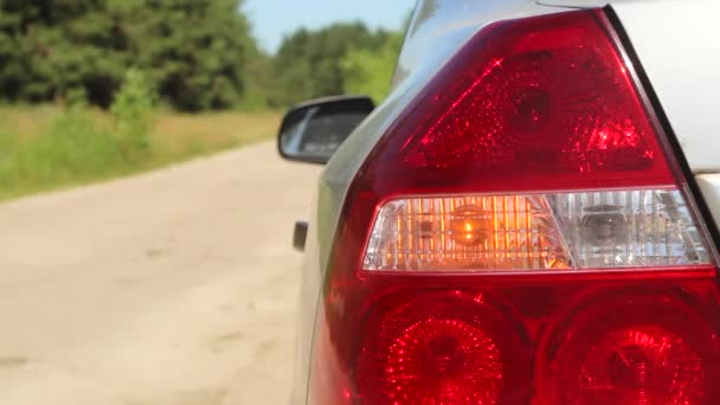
Give me the range from the camera to the black mirror housing.
=> 3.21 m
At what distance from the camera does the spot at (585, 197) appear?
=> 2.58 m
Less than 1 m from the camera: is that where the spot at (488, 338) is?
=> nope
Is it more than 6.3 m from the camera to the spot at (681, 322)?
=> nope
